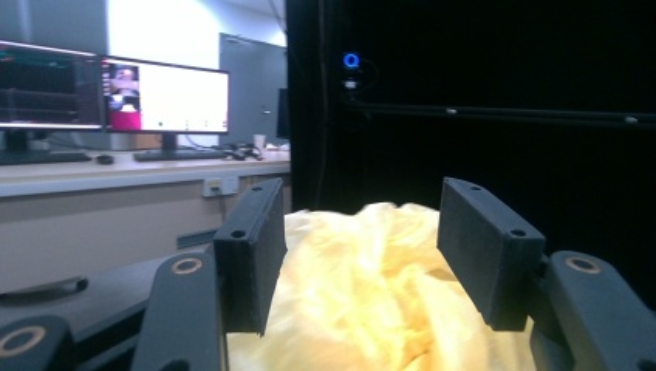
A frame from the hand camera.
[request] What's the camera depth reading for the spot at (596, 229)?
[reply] It's roughly 0.95 meters from the lens.
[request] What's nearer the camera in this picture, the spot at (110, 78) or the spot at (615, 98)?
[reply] Should be the spot at (615, 98).
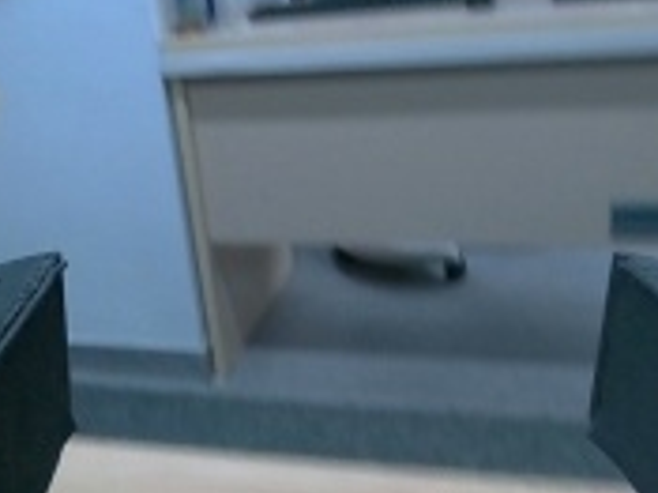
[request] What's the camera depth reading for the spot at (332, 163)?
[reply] It's roughly 1.53 meters from the lens.
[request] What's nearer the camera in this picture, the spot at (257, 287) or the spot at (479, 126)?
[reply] Should be the spot at (479, 126).
